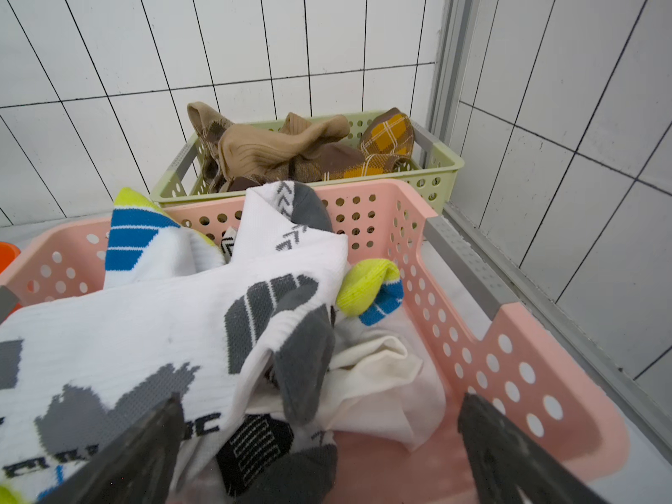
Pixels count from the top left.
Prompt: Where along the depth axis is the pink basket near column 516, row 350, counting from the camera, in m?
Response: It's about 0.142 m away.

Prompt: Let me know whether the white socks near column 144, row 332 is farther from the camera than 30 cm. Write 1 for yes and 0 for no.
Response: 0

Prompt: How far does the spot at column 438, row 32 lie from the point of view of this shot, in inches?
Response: 15.7 in.

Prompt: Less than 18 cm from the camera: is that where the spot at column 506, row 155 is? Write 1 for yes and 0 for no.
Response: 0

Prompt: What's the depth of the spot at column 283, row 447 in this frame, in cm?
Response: I'd say 14.9 cm.

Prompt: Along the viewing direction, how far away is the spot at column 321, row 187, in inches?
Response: It's 9.7 in away.

